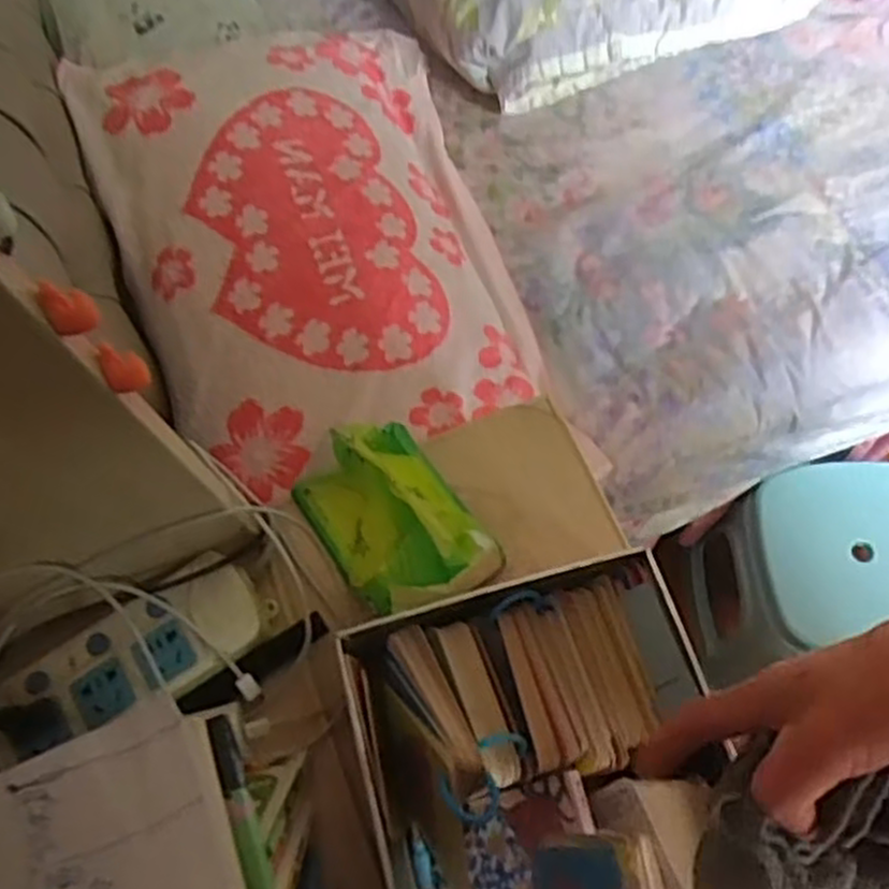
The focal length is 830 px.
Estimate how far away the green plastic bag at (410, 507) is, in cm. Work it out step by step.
Opposite edges: (331, 430), (459, 594)
Real span ≈ 13.6 cm
Apparent span = √((459 - 331)² + (594 - 430)²) = 208 px
Depth = focal length · real span / apparent span = 830 · 13.6 / 208 = 54.3 cm
